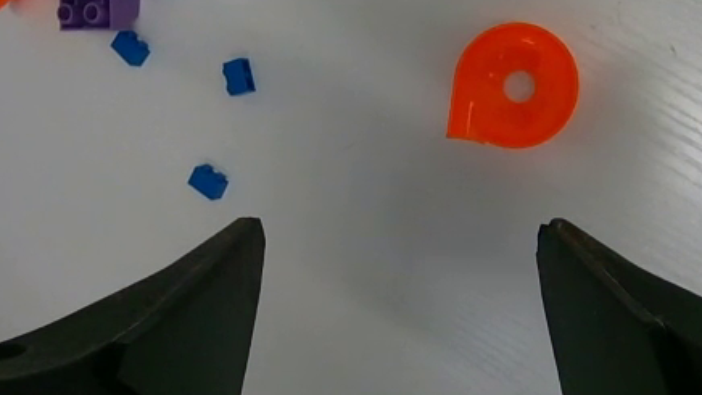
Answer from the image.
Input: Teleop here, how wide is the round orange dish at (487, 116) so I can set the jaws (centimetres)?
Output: 4.6 centimetres, roughly.
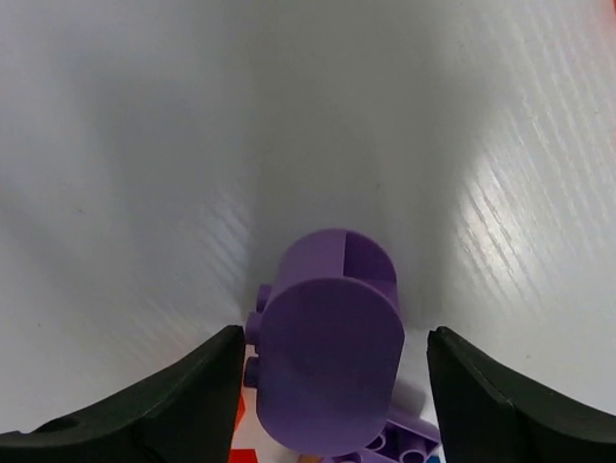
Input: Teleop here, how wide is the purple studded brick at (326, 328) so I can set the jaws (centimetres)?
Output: 4.2 centimetres, roughly.
